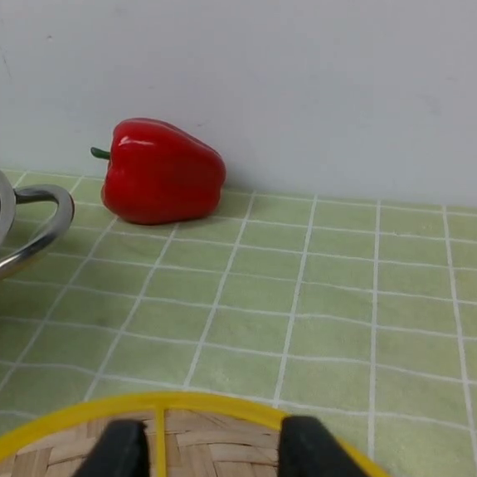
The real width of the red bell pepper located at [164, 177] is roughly 8.3 centimetres.
